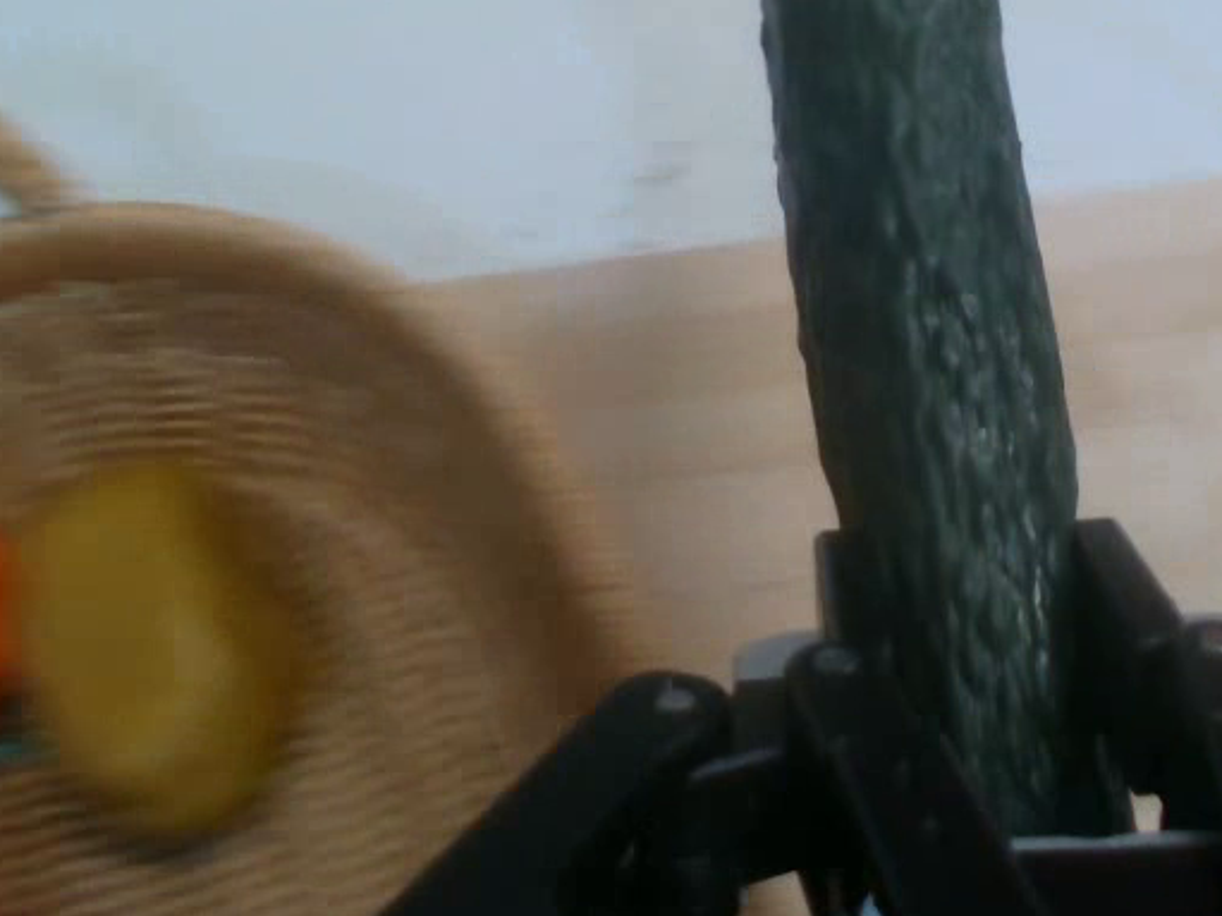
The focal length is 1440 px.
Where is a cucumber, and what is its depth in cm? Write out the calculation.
Location: (931, 352)
Endpoints: (799, 338), (1045, 298)
Apparent span = √((1045 − 799)² + (338 − 298)²) = 249 px
Actual span ≈ 3.0 cm
Depth = focal length × actual span ÷ apparent span = 1440 × 3.0 ÷ 249 = 17.3 cm
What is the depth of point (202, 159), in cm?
44.2
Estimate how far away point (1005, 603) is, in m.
0.16
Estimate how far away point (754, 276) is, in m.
0.40
